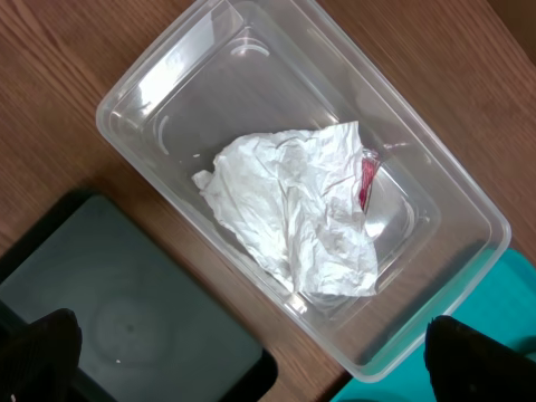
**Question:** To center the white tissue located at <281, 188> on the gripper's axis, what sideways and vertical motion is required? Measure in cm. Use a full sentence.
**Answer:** To line the gripper up with the white tissue located at <281, 188> in its own frame, it should move 3 centimetres right and 7 centimetres down.

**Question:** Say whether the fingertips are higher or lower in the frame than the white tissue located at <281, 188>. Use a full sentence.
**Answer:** In the frame, the fingertips appear lower than the white tissue located at <281, 188>.

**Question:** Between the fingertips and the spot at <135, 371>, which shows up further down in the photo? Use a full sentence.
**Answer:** In the photo, the spot at <135, 371> appears further down.

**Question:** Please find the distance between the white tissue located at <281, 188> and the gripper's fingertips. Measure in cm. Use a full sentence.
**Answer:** The white tissue located at <281, 188> is located 25 centimetres from the end effector's fingertips.

